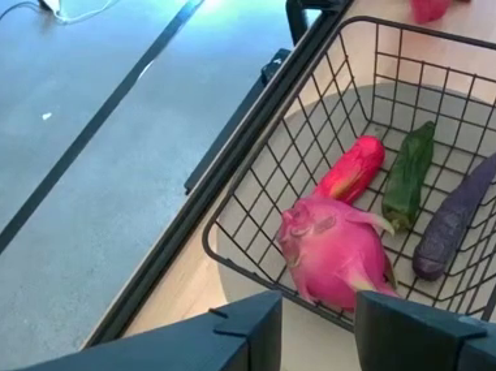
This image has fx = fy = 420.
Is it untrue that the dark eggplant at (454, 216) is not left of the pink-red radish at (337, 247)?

no

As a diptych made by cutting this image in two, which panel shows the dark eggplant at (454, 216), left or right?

right

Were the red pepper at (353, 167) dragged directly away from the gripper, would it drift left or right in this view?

right

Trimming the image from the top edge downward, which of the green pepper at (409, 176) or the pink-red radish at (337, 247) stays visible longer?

the pink-red radish

